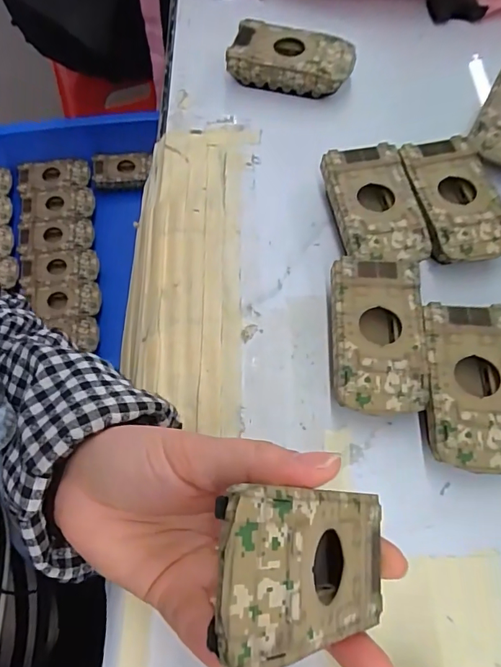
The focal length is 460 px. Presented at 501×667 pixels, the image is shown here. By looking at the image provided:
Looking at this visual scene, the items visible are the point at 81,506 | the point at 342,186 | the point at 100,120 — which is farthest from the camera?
the point at 100,120

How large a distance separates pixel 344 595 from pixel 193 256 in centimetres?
23.2

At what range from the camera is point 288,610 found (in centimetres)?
12.5

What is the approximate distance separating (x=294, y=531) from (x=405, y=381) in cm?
15.4

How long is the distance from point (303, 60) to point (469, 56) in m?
0.180

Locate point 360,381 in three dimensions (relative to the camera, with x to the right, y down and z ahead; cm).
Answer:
(5.9, 3.0, 26.6)

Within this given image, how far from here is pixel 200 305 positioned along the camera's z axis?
0.302 m

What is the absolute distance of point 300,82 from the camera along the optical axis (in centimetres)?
40.5

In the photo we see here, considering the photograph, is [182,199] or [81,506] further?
[182,199]

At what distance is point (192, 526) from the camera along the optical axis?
18.9 cm

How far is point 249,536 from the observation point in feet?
0.396

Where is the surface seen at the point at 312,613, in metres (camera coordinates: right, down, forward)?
(0.019, 0.088, 0.136)

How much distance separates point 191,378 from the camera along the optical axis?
0.926 feet

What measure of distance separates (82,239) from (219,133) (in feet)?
0.971

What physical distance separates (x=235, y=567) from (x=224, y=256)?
0.244 m

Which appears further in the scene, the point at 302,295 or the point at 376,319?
the point at 302,295

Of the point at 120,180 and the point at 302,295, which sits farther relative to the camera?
the point at 120,180

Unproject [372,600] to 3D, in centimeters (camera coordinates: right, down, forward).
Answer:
(4.6, 10.5, 17.1)

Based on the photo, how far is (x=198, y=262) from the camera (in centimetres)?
32.2

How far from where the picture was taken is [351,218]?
0.324m

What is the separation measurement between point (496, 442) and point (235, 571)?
0.626ft

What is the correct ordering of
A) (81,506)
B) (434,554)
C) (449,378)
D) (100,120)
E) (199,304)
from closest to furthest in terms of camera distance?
(81,506), (434,554), (449,378), (199,304), (100,120)

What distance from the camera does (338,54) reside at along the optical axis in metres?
0.410
